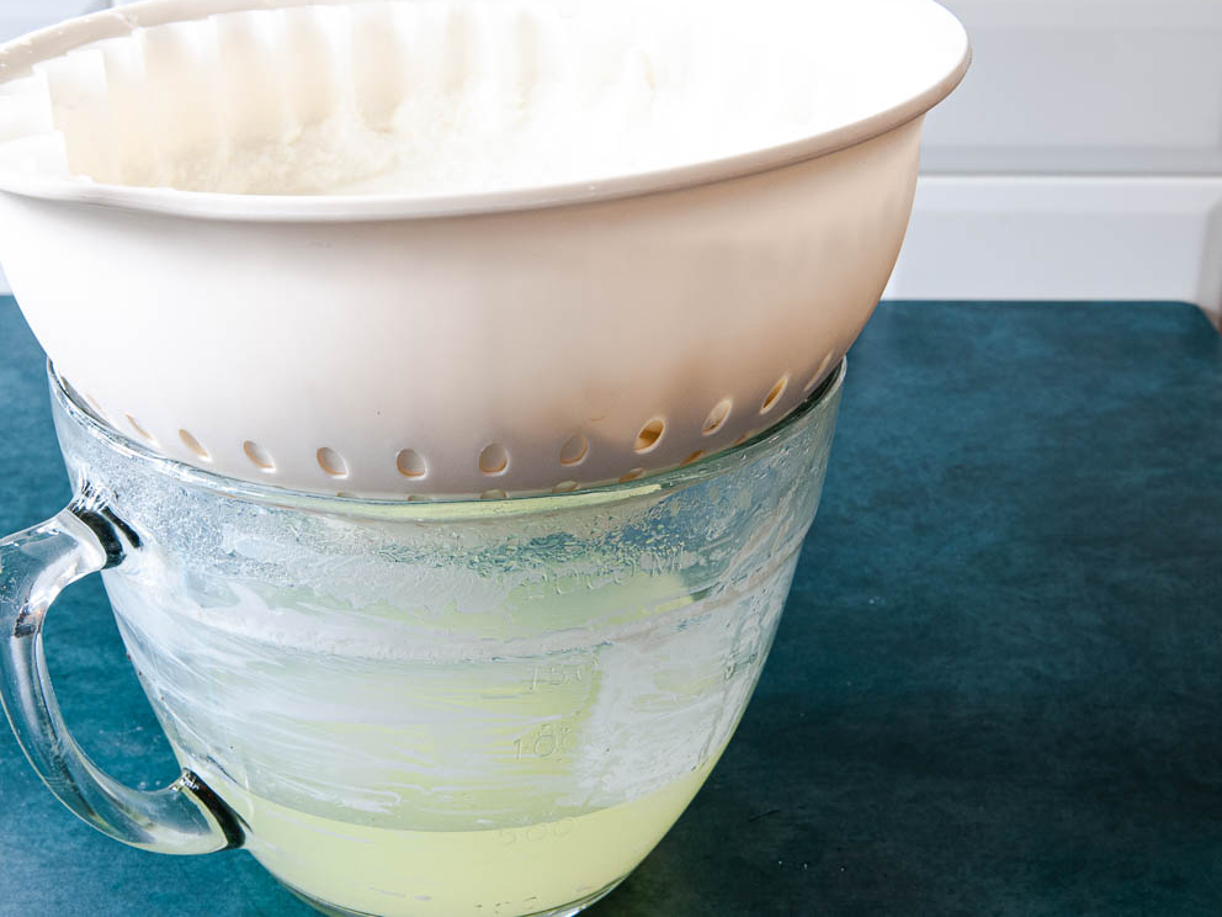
From this vantage point, how far off is the point at (639, 91)?
674 mm
Give me the range from the camera to the point at (340, 561).
528 mm
how far away is the point at (715, 608) from the glass bowl handle at pixel (33, 701)
177 mm
I want to know how far the glass bowl handle at pixel (33, 701) is from the camera.
560 mm
Give the depth of the point at (299, 699) relative to the camera.
555 mm
Say the depth of the point at (715, 608).
565 mm
What's the distance between the point at (340, 561) and the point at (299, 699)?
47 mm
